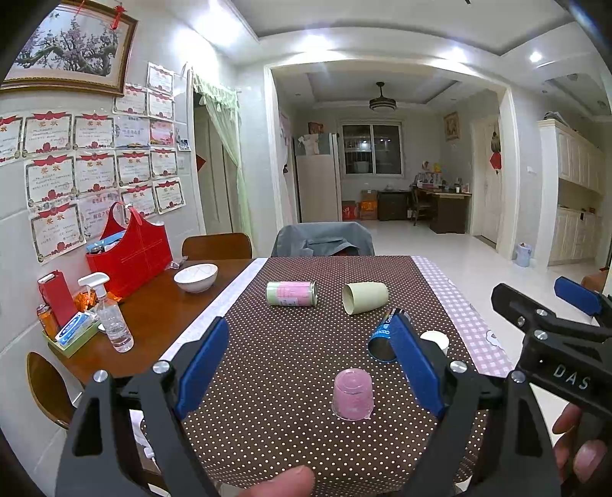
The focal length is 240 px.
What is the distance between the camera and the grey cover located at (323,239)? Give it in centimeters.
The camera is 120.1 cm from the grey cover located at (323,239).
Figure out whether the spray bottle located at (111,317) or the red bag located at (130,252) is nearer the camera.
The nearer one is the spray bottle.
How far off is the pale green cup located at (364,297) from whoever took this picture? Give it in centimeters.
Estimated at 55.0 cm.
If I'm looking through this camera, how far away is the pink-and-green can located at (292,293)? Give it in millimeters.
Around 609 mm.
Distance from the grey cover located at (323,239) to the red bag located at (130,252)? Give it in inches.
roughly 36.1 in
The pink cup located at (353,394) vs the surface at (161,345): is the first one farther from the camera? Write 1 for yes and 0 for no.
0
